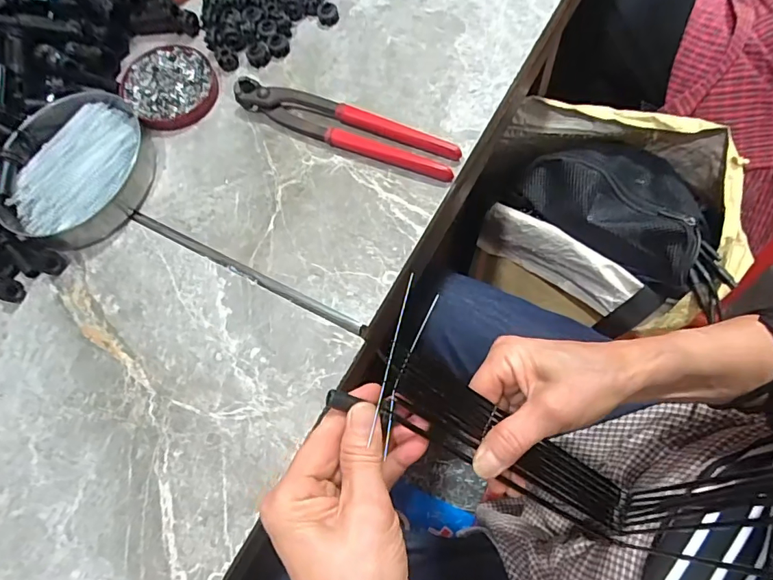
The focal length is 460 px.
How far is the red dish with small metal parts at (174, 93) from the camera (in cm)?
40.9
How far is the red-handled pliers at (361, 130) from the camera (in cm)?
38.9
